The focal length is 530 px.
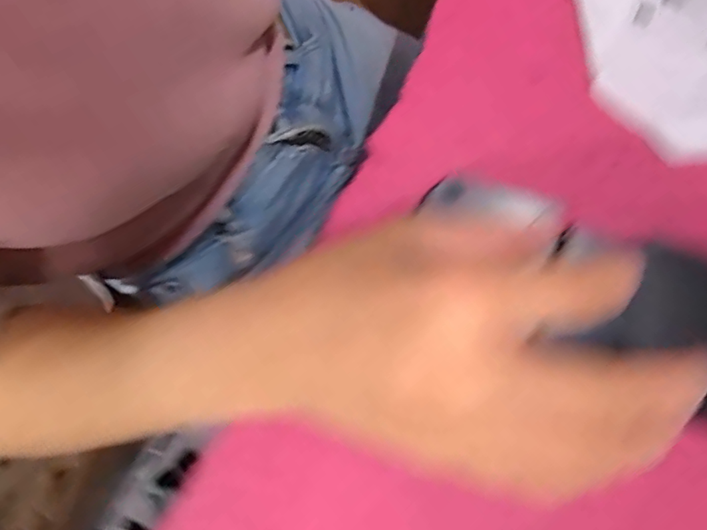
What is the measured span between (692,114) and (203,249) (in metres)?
0.32

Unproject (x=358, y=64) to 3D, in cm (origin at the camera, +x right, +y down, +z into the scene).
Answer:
(0.7, -18.2, 46.3)

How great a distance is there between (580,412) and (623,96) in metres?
0.17

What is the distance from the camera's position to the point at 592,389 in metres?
0.15

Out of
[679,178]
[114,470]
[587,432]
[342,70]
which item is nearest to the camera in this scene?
[587,432]

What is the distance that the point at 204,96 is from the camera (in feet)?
0.89

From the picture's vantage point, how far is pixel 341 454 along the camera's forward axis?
250 mm

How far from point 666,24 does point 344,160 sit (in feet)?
0.91

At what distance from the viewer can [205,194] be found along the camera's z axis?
34.8 cm

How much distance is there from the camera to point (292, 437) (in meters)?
0.25

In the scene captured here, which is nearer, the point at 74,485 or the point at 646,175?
the point at 646,175

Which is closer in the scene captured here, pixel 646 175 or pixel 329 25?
pixel 646 175

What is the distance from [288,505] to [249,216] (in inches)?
8.12

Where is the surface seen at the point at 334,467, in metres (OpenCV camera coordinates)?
(-0.007, 0.090, 0.251)

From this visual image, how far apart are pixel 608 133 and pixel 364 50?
1.012 feet

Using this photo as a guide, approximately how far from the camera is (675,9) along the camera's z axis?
0.787 ft

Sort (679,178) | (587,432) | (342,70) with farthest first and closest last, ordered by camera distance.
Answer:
(342,70), (679,178), (587,432)

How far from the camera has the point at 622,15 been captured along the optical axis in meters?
0.24

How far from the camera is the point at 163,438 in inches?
34.94

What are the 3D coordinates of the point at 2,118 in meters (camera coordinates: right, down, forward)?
(-0.118, -0.052, 0.191)

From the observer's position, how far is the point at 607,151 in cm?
24.0

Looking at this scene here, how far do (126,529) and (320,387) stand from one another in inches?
33.27

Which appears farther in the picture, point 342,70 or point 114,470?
point 114,470
